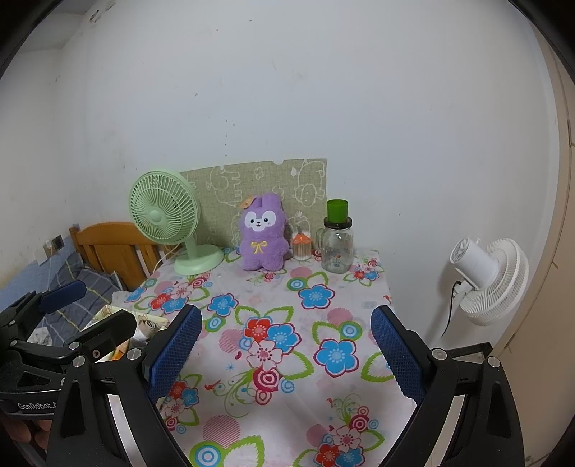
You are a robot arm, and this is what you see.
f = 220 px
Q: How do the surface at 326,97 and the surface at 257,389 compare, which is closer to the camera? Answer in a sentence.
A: Out of the surface at 326,97 and the surface at 257,389, closest to the camera is the surface at 257,389.
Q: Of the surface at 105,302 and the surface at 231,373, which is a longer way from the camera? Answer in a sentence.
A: Of the two, the surface at 105,302 and the surface at 231,373, the farther is the surface at 105,302.
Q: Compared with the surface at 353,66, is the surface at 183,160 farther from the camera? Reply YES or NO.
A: YES
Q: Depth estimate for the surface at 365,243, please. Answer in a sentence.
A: Relative to the camera, the surface at 365,243 sits at a depth of 68.0 centimeters.
